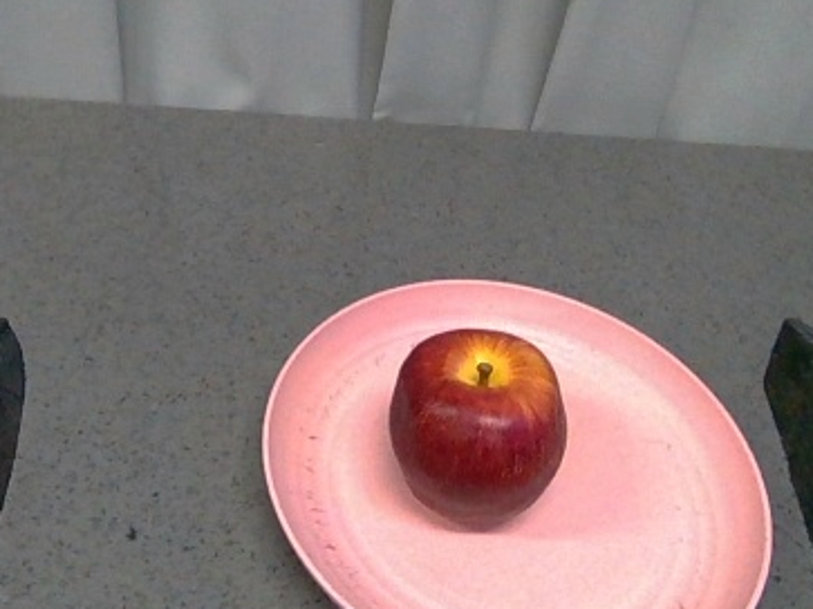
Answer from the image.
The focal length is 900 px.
Input: The apple stays where it is. Does the plate at (625, 581) need to be moved left or right to reach it?
Output: left
Input: With fingers that open to 3 centimetres, is the apple narrow enough for the gripper to close around it?
Output: no
Input: In image coordinates, must the plate at (625, 581) move up or down to reach the apple?
Output: up
